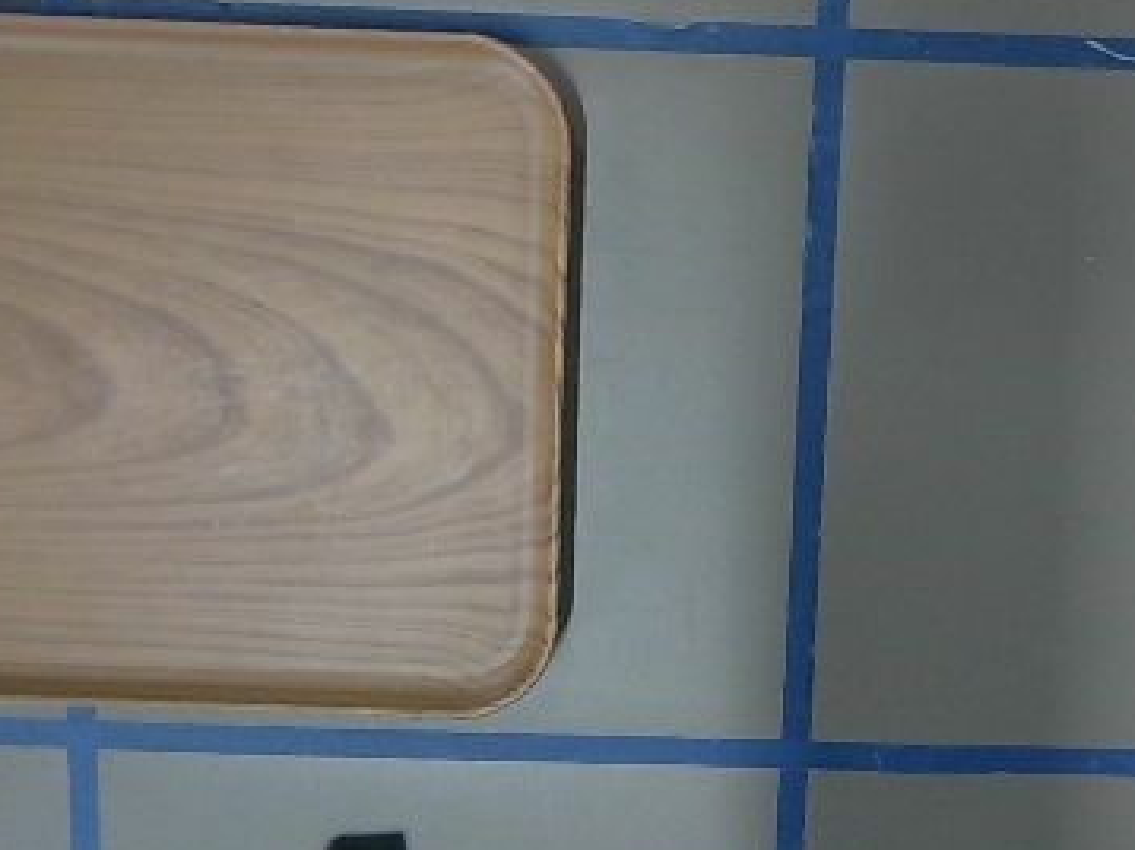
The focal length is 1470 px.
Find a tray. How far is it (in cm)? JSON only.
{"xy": [93, 366], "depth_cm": 47.8}
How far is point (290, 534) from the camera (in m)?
0.488
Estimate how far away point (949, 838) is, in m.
0.510
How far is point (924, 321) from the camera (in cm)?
48.2
